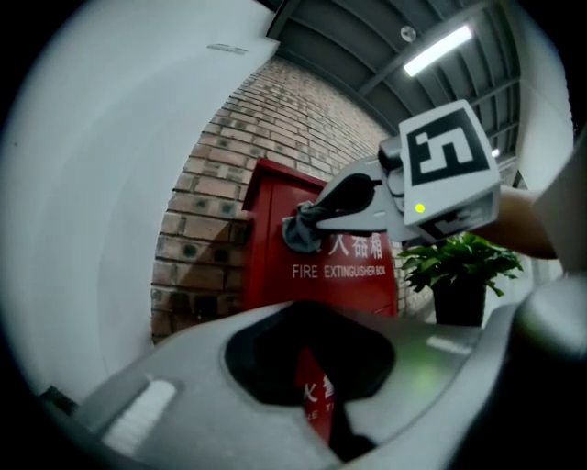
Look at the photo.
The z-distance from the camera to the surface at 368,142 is 103 centimeters.
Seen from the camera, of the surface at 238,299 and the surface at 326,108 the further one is the surface at 326,108.
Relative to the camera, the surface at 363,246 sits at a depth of 26 centimeters.
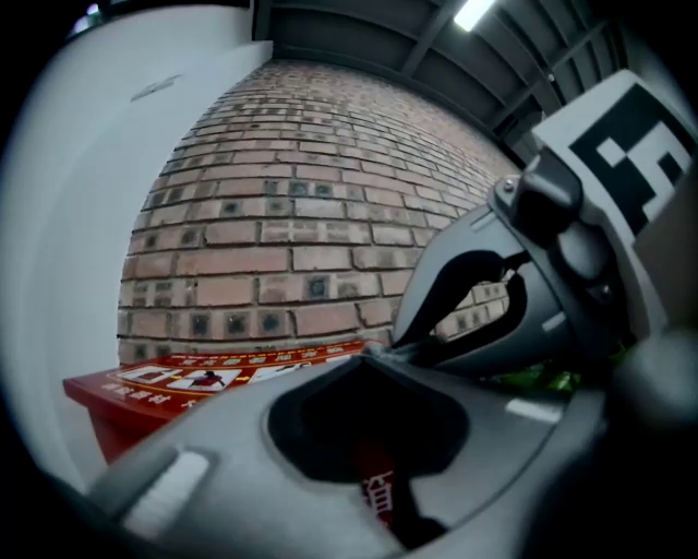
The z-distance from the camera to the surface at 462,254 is 9 centimeters.
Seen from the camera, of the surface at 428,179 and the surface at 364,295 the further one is the surface at 428,179.
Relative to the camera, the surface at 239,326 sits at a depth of 25 centimeters.
